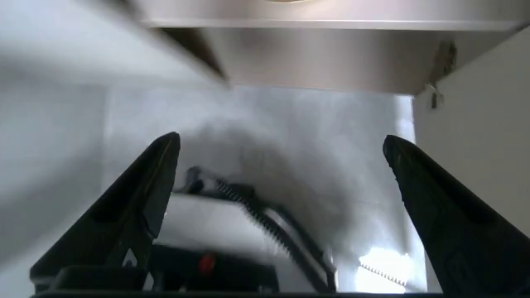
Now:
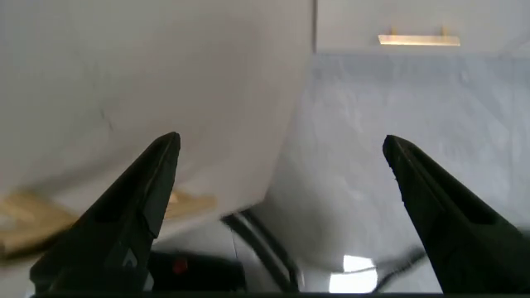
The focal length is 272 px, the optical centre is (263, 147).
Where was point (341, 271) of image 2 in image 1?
out of view
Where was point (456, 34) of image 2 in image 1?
out of view
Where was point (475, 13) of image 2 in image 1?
out of view
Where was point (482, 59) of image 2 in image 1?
out of view
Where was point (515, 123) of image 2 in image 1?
out of view
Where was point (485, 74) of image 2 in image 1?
out of view
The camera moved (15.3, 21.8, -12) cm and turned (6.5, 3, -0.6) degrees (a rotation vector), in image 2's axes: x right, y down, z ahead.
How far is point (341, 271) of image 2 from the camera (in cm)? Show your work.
Same point in image 1: out of view, so can't triangulate
Depth by eye ≈ 71.9 cm
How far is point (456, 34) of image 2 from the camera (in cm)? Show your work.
Same point in image 1: out of view, so can't triangulate
Depth by eye ≈ 59.6 cm
